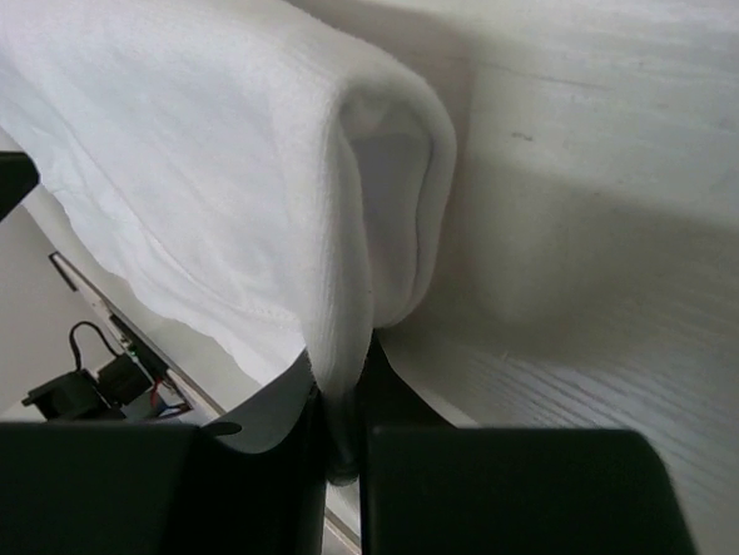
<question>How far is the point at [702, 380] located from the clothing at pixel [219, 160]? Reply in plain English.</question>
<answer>It's about 0.125 m.</answer>
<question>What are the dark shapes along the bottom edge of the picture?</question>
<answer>The gripper's black jaws</answer>
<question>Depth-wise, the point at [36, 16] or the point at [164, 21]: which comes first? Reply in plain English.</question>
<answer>It's the point at [164, 21].</answer>
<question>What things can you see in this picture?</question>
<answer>A white piece of fabric pinched in black gripper jaws, a pale surface beneath it, and some black equipment with wires.</answer>
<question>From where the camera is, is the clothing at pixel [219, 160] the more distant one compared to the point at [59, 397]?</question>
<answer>No</answer>
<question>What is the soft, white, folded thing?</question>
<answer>It is a piece of white fabric, perhaps a garment or a cloth.</answer>
